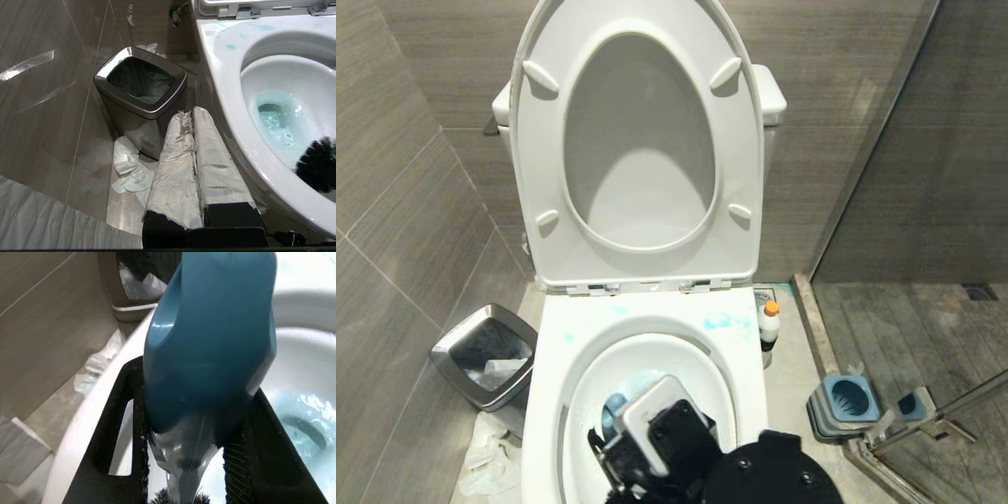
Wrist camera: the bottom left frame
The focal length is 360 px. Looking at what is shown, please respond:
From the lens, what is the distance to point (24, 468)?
78.0cm

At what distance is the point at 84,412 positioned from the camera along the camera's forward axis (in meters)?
0.349

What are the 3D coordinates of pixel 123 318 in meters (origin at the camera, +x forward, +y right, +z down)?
(0.572, -0.070, -0.093)

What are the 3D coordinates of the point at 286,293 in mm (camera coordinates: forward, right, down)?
(389, 125, -88)

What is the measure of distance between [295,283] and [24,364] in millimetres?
560

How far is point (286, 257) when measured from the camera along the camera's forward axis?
1.314ft

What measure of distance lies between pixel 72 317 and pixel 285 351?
1.543 ft

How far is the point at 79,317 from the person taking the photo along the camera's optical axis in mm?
770

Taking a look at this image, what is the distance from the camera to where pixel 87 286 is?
73.7cm

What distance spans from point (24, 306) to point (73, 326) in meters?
0.139

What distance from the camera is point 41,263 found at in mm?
625

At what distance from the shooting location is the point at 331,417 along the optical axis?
47.9 cm

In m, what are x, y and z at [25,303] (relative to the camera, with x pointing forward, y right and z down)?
(0.649, -0.260, -0.136)

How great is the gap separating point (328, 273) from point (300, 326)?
66 millimetres

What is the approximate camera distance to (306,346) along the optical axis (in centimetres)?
44.1

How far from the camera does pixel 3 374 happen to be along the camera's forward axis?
712 millimetres

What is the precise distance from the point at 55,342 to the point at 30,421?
21.2cm
